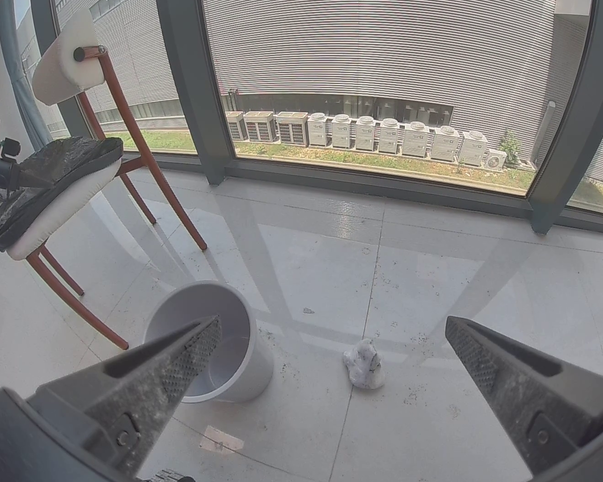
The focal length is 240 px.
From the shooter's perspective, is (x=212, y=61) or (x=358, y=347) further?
(x=212, y=61)

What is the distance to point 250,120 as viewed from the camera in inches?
36.77

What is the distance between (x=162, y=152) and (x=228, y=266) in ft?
3.148

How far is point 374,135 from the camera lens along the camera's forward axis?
801mm

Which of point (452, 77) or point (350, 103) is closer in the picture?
point (452, 77)

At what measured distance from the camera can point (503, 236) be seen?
677 millimetres

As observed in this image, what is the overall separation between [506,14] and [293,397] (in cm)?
118.0

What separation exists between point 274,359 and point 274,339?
53mm

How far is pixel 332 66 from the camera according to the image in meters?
0.663

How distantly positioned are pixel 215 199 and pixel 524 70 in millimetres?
1267

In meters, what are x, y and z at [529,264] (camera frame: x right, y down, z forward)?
(0.761, 0.112, 0.586)

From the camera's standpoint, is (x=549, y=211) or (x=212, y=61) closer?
(x=549, y=211)

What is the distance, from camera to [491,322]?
0.519 meters

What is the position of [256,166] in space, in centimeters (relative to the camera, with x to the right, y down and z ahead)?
(-20.7, -32.9, 103.3)

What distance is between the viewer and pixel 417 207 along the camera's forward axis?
0.835 m

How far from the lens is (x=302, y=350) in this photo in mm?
588

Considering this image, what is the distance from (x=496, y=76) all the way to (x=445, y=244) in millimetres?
589

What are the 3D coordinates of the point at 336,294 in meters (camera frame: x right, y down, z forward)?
(0.097, 0.156, 0.676)

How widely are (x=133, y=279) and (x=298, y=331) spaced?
612 millimetres

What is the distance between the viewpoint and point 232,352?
0.579 metres

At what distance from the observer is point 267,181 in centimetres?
105.6
